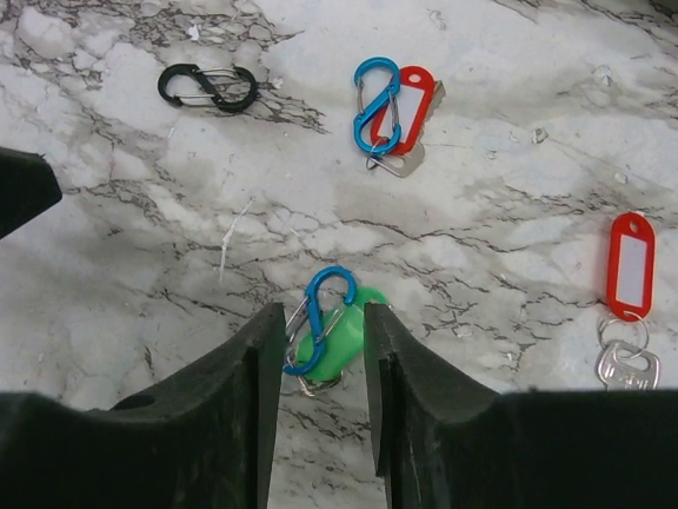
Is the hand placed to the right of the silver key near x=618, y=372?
no
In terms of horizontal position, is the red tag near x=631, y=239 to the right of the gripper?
yes
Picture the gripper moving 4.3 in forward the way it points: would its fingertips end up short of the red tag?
no
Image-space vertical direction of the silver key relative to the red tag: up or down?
down
